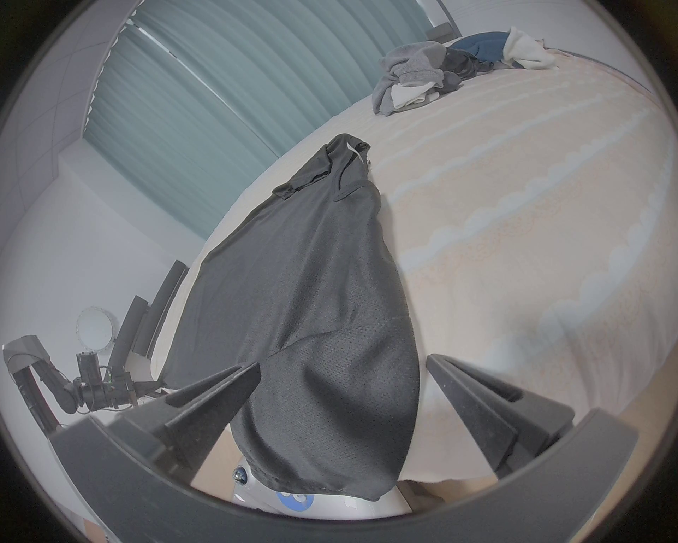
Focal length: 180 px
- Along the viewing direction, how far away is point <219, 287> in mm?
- roughly 326 mm
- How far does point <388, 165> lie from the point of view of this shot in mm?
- roughly 203 mm
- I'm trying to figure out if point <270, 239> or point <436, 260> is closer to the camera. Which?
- point <436, 260>
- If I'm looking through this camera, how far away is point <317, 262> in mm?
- roughly 166 mm
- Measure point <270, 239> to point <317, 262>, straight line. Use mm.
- roughly 158 mm
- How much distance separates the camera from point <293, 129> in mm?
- roughly 1288 mm
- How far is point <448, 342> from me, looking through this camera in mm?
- roughly 79 mm
